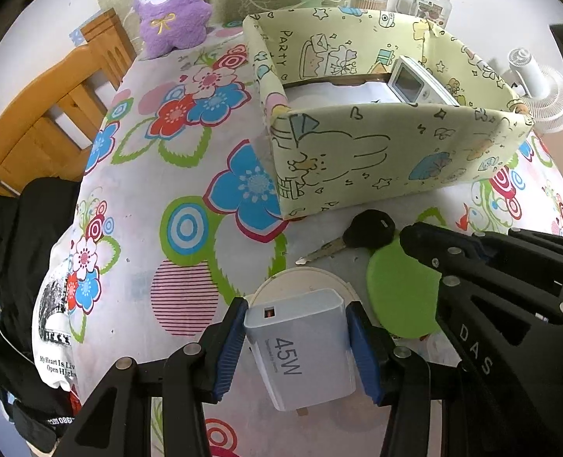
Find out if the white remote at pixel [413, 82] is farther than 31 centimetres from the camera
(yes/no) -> No.
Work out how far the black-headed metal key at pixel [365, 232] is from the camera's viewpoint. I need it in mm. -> 165 millimetres.
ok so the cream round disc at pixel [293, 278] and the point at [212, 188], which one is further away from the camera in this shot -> The point at [212, 188] is further away.
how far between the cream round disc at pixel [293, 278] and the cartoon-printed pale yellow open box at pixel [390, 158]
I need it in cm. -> My estimate is 9.5 centimetres.
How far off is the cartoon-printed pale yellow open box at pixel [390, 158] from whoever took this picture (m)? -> The depth is 0.116 metres.
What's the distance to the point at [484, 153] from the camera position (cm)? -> That's 11.9 centimetres.
